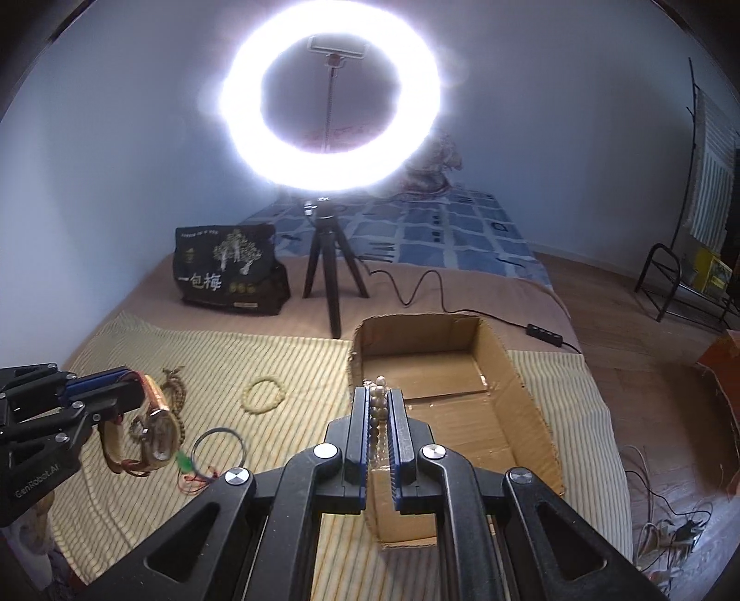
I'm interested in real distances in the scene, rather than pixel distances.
- What is the distance between point [240, 333] and point [536, 195], measured point to point?
- 164.7 cm
- Is point [491, 129] further back in the scene than point [460, 218]?
- yes
- From where the camera is, is point [454, 154] the more distant one compared to point [484, 207]?
- no
- What's the 3D distance point [454, 154] to point [425, 208]?
- 25.4 cm
- Check which of point [536, 195] and point [425, 208] is farther from the camera.
- point [536, 195]
- Estimate how far from the lens point [240, 333] is.
- 41.3 cm
- Say how far point [491, 129] is from point [484, 207].
- 56.4 cm
